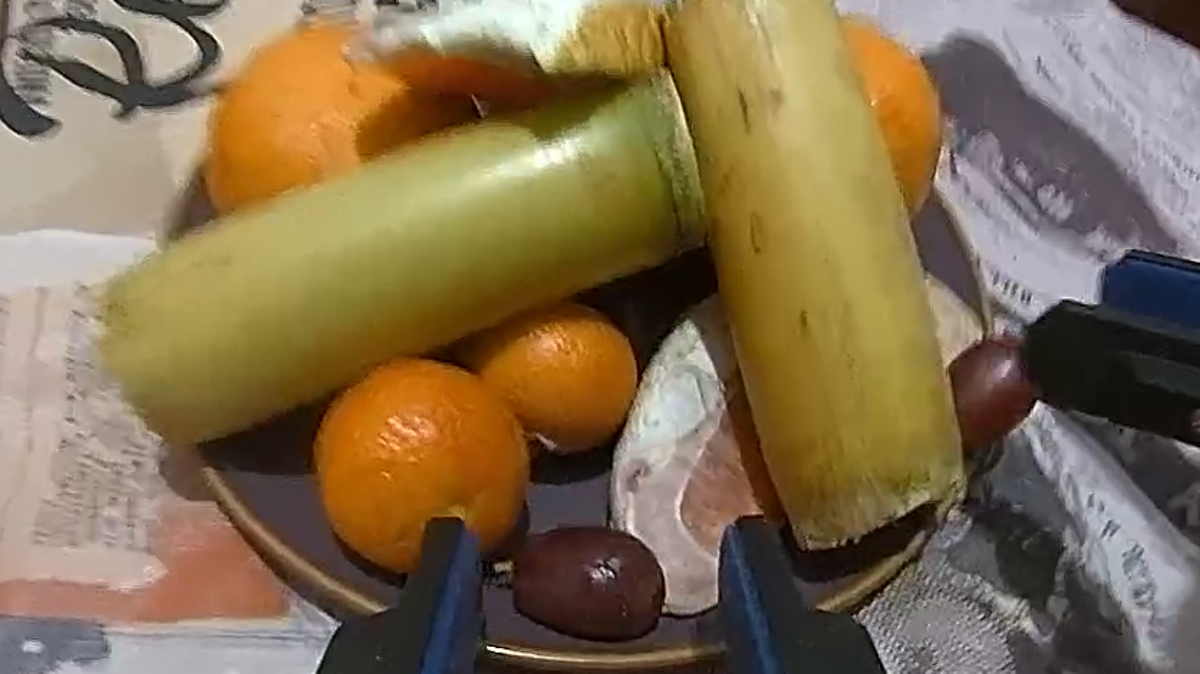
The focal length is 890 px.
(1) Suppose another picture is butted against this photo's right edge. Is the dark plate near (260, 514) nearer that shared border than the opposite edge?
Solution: no
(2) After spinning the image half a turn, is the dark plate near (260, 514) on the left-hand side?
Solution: no
